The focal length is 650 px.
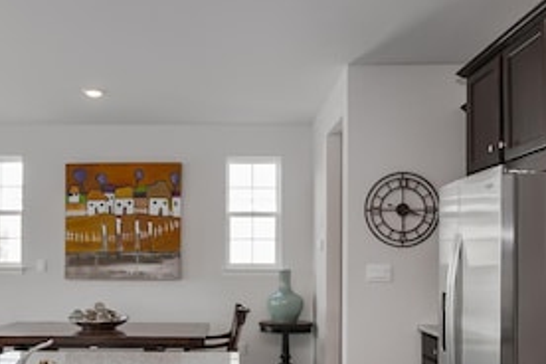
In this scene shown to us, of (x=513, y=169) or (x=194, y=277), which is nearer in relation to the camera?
(x=513, y=169)

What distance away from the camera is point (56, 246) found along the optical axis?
6254 millimetres

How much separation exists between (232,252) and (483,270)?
3.82 meters

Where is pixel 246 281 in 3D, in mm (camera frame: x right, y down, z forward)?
(-270, 989, 6326)

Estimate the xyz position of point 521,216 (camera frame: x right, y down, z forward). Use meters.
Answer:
(0.97, 0.15, 2.65)

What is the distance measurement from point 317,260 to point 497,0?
3.08 meters

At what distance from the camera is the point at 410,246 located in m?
4.40

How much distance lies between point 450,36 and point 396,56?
413mm

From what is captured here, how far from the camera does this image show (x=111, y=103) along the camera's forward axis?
5.59 metres

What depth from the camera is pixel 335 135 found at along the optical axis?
218 inches

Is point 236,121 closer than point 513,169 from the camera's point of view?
No

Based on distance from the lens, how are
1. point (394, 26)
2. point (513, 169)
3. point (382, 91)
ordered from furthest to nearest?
point (382, 91)
point (394, 26)
point (513, 169)

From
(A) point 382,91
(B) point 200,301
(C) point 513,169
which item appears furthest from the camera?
(B) point 200,301

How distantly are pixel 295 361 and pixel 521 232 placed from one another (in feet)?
13.3

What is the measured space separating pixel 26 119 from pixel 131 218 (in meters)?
1.37

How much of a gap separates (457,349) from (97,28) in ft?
8.52

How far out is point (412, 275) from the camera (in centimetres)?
437

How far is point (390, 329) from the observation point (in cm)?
428

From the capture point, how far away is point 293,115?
20.2 ft

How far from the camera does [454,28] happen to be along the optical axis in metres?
3.90

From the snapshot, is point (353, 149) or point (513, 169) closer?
point (513, 169)

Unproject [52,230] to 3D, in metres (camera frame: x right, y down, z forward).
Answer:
(-2.18, 0.48, 6.28)

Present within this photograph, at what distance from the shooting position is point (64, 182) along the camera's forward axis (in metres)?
6.33
